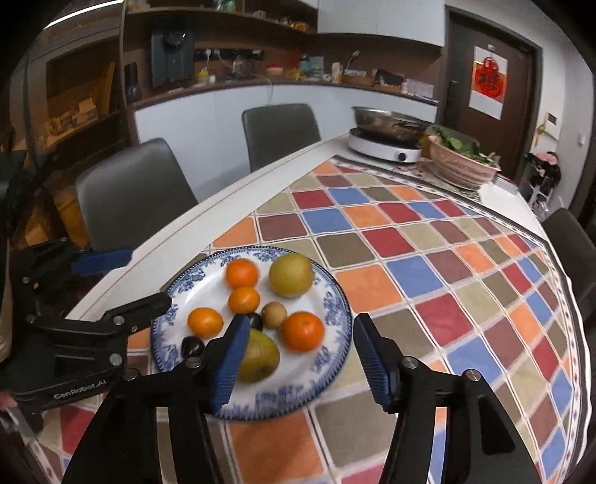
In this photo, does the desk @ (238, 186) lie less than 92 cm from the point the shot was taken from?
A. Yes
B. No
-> A. Yes
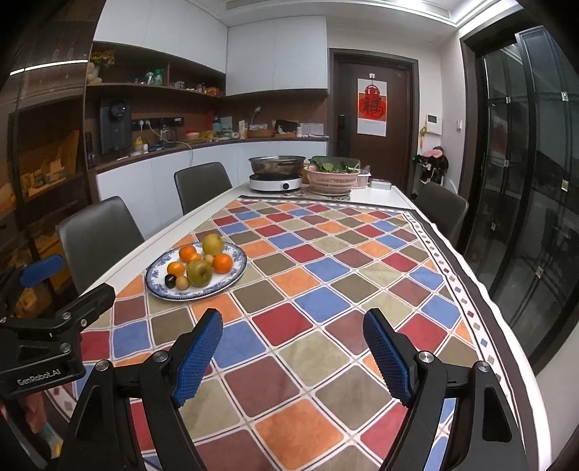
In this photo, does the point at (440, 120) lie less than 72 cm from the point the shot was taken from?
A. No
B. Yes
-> A. No
